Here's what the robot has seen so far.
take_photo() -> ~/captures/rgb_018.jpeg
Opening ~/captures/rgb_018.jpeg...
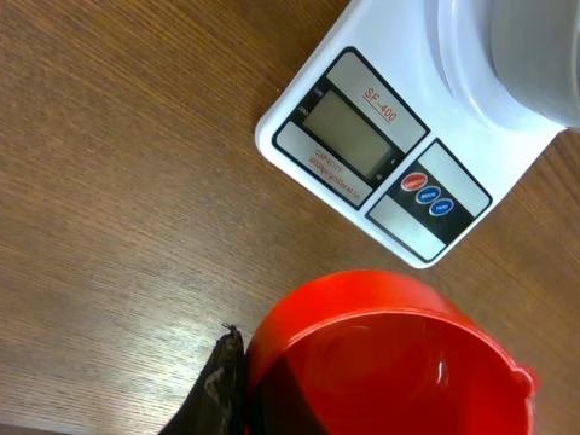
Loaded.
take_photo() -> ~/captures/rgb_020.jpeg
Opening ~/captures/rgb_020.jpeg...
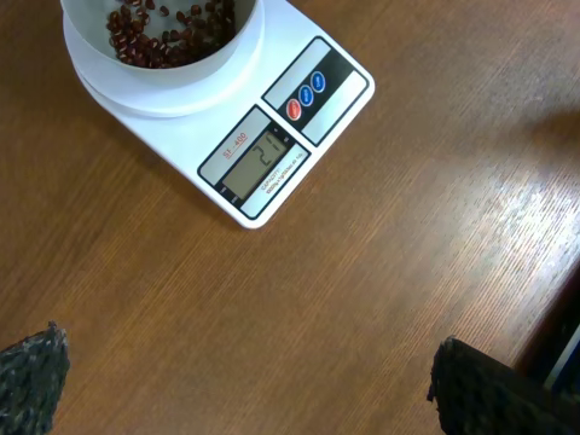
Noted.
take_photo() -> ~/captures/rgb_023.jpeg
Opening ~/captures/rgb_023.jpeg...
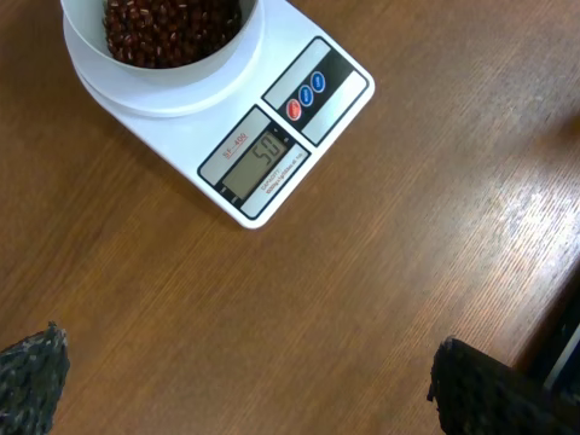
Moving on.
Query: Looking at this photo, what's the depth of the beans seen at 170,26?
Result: 10.2 in
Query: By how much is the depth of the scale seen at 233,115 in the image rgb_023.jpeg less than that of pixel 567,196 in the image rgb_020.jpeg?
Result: 2.0 in
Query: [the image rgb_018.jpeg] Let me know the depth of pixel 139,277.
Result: 7.9 in
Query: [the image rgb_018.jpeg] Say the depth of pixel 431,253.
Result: 10.1 in
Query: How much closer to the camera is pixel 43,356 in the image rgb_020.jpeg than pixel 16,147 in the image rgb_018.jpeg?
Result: 3.0 in
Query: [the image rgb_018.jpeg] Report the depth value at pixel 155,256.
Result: 7.9 in
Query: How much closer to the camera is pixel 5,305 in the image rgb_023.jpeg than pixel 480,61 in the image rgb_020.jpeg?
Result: 2.8 in
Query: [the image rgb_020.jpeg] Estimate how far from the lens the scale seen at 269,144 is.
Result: 11.4 in
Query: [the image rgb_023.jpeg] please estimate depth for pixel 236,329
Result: 11.4 in
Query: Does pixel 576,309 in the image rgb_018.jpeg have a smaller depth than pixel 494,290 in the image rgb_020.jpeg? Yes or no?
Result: no
